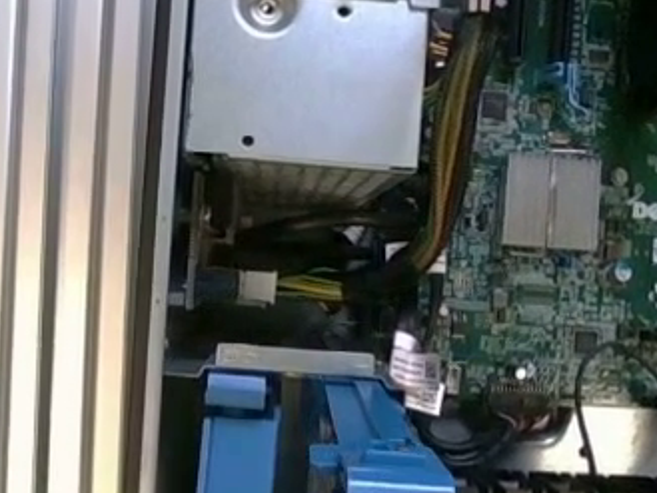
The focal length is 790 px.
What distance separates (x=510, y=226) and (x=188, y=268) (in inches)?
6.99

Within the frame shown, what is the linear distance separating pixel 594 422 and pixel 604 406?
0.015 metres

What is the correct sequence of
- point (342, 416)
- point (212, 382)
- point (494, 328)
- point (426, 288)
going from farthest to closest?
point (494, 328) → point (426, 288) → point (212, 382) → point (342, 416)

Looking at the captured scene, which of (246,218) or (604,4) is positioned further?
(604,4)

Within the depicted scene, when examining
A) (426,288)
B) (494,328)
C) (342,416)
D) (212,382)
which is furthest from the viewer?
(494,328)

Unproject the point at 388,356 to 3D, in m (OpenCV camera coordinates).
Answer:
(0.023, 0.043, 0.308)

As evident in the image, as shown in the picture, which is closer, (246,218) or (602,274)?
(246,218)

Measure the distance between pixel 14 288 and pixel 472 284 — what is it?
0.217 metres

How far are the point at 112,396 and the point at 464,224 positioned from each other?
0.186m

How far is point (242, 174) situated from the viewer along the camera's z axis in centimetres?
24.5

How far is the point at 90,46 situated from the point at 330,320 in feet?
0.591

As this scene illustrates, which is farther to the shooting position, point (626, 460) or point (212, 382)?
point (626, 460)

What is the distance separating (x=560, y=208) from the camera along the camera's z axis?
359 millimetres

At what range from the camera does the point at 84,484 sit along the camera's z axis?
0.374 m

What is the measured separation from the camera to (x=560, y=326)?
1.209ft

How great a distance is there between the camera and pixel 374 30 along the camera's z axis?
214mm

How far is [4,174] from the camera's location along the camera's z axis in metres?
0.374

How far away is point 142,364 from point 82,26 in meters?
0.232

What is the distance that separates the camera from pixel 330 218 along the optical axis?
0.280 meters

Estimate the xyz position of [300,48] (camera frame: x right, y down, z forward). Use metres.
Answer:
(-0.008, -0.053, 0.213)

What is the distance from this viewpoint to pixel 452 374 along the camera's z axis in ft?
1.190

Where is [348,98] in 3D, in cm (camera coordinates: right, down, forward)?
(0.5, -3.9, 21.3)

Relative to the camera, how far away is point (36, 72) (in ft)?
1.236
